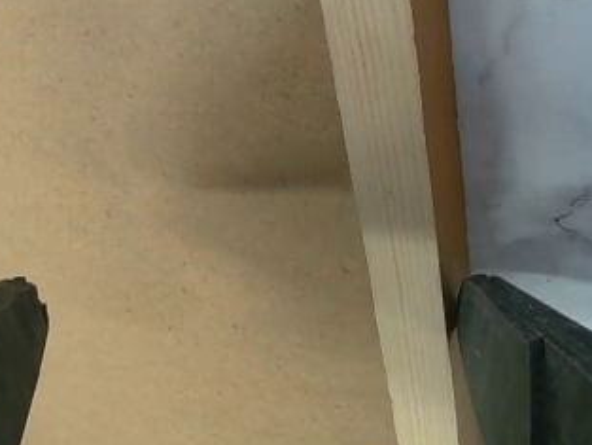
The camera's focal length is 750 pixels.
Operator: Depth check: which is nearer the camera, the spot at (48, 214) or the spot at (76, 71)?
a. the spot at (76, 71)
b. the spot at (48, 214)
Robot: a
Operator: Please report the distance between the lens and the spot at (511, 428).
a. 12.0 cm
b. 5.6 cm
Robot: a
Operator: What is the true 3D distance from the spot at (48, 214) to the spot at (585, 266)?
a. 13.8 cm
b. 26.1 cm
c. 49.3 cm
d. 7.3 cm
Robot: a
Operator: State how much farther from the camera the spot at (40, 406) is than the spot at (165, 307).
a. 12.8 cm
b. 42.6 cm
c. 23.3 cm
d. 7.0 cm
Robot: d
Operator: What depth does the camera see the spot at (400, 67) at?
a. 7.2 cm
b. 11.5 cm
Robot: b
